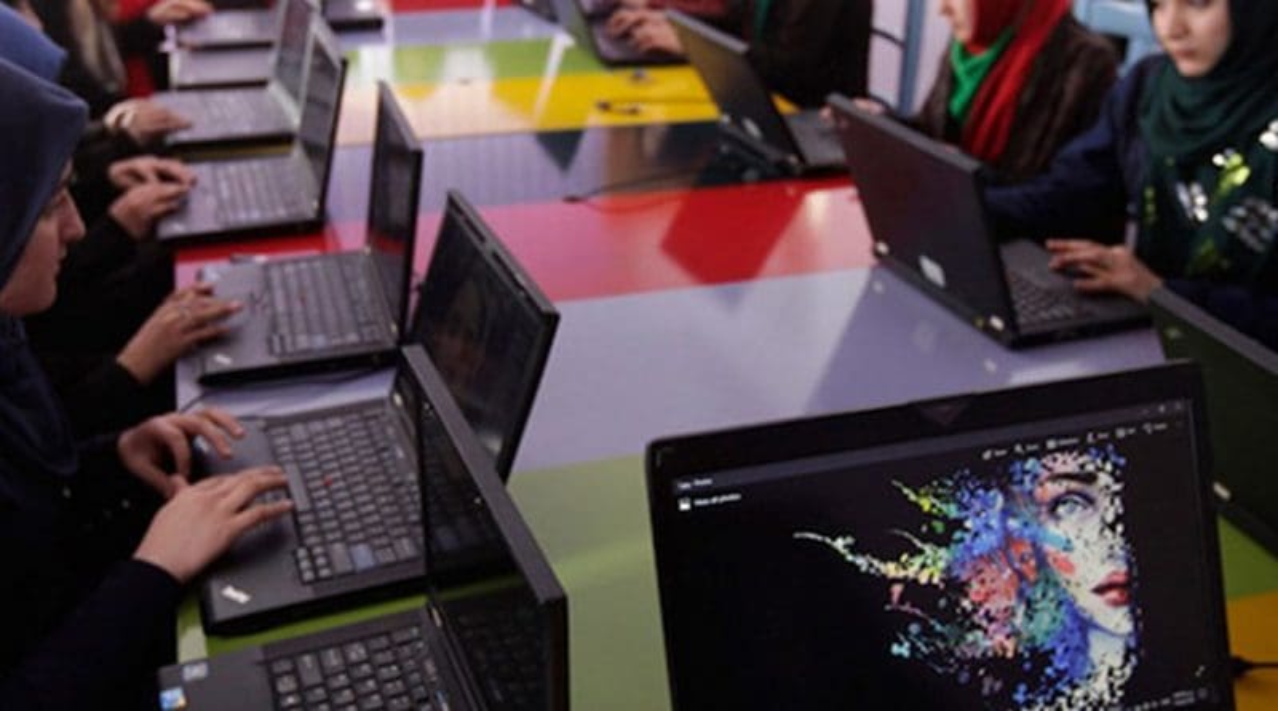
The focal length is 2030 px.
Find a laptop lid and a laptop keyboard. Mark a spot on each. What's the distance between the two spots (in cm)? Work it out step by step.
Laptop lid: at (484, 329), depth ≈ 182.1 cm
Laptop keyboard: at (349, 494), depth ≈ 184.8 cm
Offset across the image ≈ 19.5 cm
Depth offset = 184.8 − 182.1 = 2.7 cm
Total distance = √(offset across the image² + depth offset²) = √(19.5² + 2.7²) = 19.7 cm
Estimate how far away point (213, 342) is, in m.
2.19
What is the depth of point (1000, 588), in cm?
144.1
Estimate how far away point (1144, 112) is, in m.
2.49
